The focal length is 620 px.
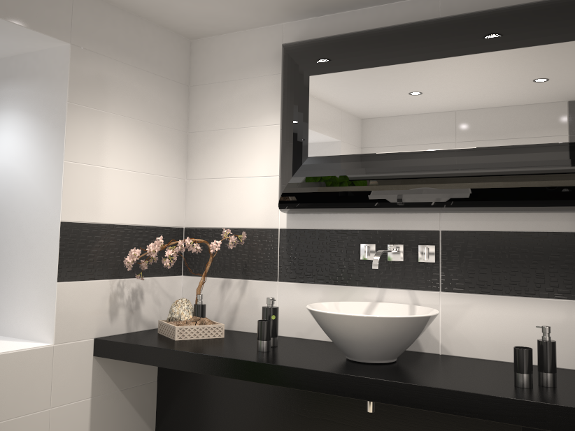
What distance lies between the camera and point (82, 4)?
2.93 meters

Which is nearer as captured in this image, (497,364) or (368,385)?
(368,385)

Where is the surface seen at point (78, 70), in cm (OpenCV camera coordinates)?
(-100, -69, 291)

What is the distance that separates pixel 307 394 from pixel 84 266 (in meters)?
1.22

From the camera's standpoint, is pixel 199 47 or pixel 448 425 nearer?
pixel 448 425

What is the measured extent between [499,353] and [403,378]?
0.64 metres

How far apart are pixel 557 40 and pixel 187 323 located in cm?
209

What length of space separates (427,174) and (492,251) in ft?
1.50

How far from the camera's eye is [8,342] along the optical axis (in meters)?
2.82

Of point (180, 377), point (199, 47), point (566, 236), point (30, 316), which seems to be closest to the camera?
point (566, 236)

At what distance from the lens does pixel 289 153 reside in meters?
3.01

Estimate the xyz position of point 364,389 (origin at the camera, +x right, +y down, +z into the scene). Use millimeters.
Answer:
(280, 637, 2320)

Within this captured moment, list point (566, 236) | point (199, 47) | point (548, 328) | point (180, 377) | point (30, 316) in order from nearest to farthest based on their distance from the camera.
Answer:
point (548, 328) → point (566, 236) → point (30, 316) → point (180, 377) → point (199, 47)

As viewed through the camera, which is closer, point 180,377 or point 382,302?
point 382,302

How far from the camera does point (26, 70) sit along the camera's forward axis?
3018 mm

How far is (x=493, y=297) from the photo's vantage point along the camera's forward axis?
9.00 feet

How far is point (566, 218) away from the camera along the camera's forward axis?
2.61 m

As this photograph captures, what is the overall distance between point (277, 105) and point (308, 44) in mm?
429

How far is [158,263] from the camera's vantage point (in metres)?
3.42

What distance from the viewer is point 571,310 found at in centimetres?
259

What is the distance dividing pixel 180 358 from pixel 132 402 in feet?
2.28

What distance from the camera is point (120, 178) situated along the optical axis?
3.16 metres

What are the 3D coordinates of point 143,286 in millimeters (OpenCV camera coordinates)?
(-769, 377, 3317)
